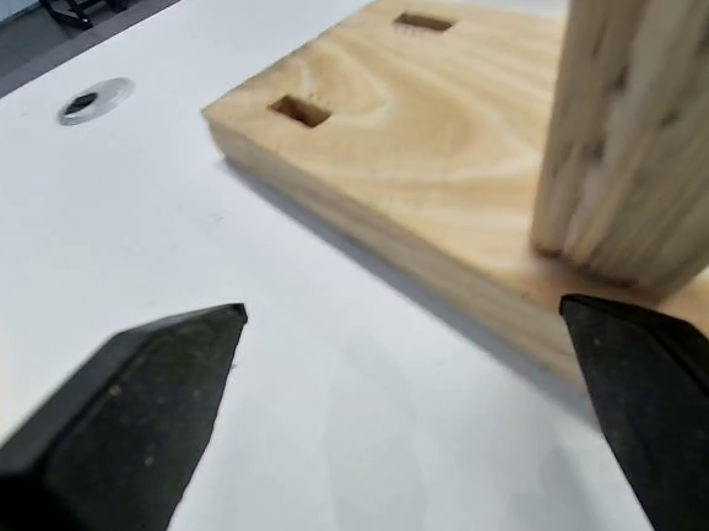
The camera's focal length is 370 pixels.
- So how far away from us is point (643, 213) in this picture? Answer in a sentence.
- Seen from the camera, point (643, 213) lies at a depth of 8.5 centimeters.
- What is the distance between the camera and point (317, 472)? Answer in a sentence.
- The range from the camera to point (317, 472) is 11.8 centimeters.
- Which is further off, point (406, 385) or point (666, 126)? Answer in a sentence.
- In terms of distance to the camera, between point (406, 385) and point (666, 126) the larger belongs to point (406, 385).
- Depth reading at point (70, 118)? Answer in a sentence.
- Point (70, 118) is at a depth of 30.1 centimeters.
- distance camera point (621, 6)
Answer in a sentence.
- Point (621, 6) appears at a camera distance of 6.5 centimeters.
